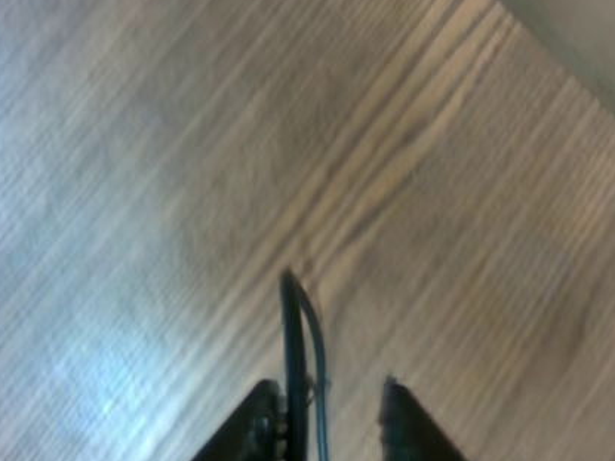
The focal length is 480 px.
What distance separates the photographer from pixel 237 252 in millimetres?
200

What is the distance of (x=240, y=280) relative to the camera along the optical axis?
0.661ft

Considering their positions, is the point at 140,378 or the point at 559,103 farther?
the point at 559,103

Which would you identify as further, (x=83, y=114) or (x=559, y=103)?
(x=559, y=103)

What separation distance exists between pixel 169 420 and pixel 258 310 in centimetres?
5.7

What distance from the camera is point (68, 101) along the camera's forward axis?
0.184 meters

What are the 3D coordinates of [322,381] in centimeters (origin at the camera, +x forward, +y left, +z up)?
(21.0, -0.7, -6.6)

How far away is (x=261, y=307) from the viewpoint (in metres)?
0.204

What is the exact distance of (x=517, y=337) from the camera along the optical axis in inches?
8.96

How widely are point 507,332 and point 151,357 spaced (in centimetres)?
16.2

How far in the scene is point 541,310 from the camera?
0.752 feet

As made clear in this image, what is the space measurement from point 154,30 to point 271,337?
13.0 cm

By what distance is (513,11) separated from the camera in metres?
0.214

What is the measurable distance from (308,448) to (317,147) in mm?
131

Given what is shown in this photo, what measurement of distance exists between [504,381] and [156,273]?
169mm

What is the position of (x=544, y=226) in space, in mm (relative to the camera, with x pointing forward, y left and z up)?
(226, -115, 2)

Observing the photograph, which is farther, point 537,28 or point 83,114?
point 537,28

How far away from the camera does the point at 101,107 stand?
0.187 m

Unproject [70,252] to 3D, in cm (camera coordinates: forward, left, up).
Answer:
(18.8, 9.0, -0.8)

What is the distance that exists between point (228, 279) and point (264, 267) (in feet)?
0.050

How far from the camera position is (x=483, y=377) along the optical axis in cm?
22.6
